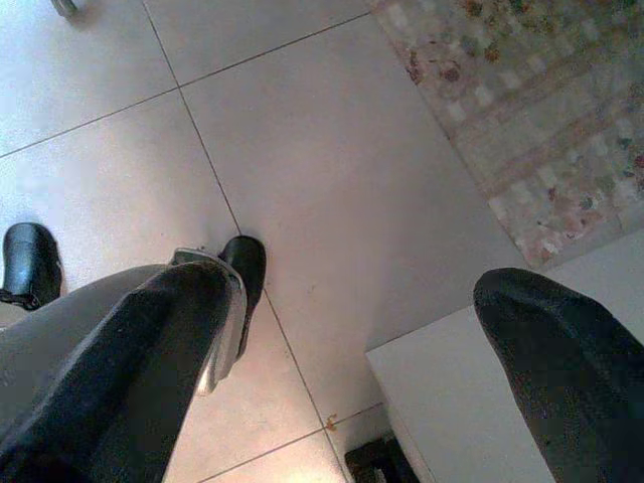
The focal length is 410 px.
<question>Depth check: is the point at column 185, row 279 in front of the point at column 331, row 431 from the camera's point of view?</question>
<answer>Yes</answer>
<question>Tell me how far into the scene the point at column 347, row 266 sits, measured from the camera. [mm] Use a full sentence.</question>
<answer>The distance from the camera to the point at column 347, row 266 comes out to 632 mm.</answer>
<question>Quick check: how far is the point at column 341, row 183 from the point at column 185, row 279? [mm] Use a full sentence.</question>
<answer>The distance of the point at column 341, row 183 from the point at column 185, row 279 is about 555 mm.</answer>
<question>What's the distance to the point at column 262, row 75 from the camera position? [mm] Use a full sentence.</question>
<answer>The camera is separated from the point at column 262, row 75 by 620 mm.</answer>
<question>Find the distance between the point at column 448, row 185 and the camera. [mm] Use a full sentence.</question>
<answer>Along the camera's viewing axis, the point at column 448, row 185 is 643 mm out.</answer>
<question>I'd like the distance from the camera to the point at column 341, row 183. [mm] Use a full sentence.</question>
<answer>From the look of it, the point at column 341, row 183 is 630 mm from the camera.</answer>
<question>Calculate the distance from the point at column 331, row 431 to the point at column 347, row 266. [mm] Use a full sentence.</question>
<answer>A string stretched from the point at column 331, row 431 to the point at column 347, row 266 would measure 262 mm.</answer>
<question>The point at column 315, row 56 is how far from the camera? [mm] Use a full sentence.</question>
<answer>The point at column 315, row 56 sits 625 mm from the camera.</answer>
